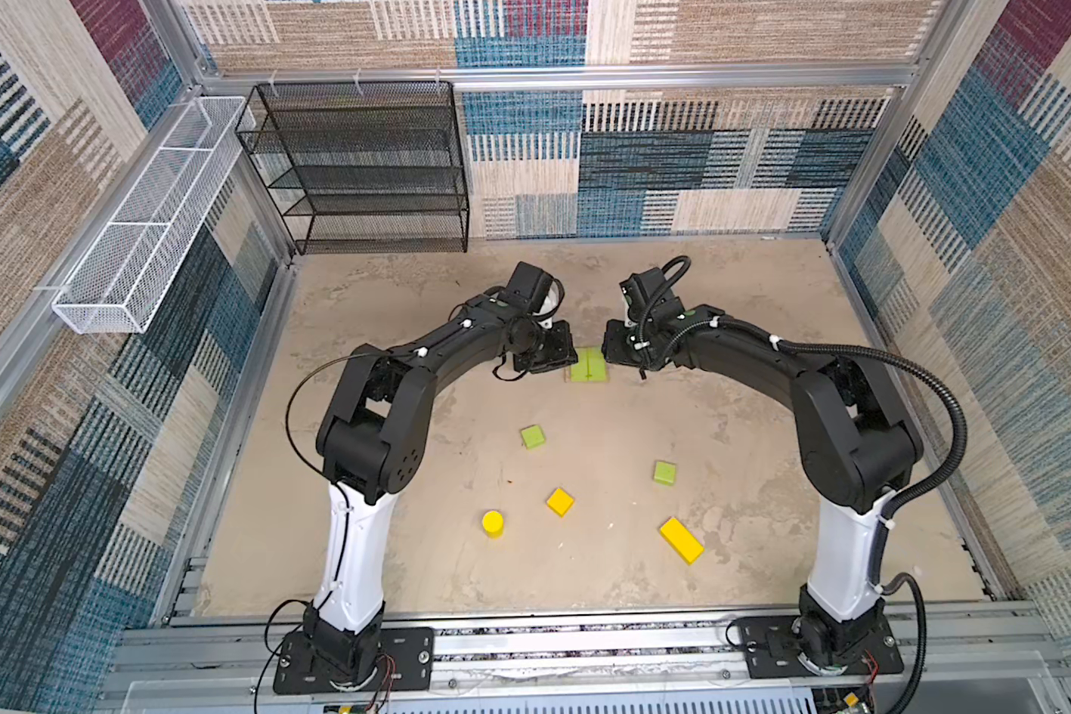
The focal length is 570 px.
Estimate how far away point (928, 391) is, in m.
0.980
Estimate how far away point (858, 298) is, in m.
1.182
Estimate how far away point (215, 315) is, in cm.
101.0
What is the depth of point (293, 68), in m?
0.948
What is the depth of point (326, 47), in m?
0.928
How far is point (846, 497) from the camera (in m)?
0.525
